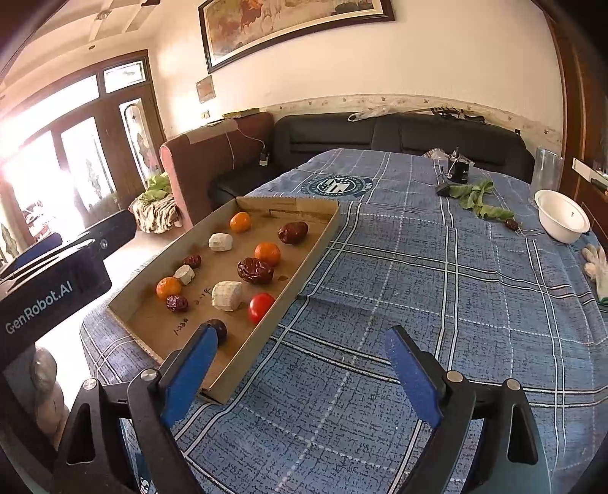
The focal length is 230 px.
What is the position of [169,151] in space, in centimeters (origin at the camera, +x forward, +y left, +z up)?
(118.5, 82.6, 69.6)

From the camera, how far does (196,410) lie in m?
0.148

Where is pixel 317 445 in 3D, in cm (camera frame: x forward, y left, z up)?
(13.1, -1.2, -13.3)

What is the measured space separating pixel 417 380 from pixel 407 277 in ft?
0.650

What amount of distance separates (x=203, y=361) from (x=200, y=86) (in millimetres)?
2957

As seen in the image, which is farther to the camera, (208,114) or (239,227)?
(208,114)

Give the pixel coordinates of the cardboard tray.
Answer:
(312,243)

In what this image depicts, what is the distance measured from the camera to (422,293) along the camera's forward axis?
0.748 feet

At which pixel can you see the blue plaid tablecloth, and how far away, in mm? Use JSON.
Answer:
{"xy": [437, 289], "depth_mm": 228}

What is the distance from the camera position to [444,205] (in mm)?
366

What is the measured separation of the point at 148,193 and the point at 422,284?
2477 mm

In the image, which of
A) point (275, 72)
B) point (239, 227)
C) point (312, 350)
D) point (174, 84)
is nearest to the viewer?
point (312, 350)

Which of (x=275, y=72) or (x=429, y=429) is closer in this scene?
(x=429, y=429)

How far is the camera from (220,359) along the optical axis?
0.194 meters

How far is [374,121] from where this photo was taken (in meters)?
1.189

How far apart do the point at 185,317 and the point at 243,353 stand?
0.373 ft

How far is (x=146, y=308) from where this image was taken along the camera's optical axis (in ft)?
0.839

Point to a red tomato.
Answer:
(260, 307)

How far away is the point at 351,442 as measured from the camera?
12.9cm

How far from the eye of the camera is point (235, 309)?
9.33 inches
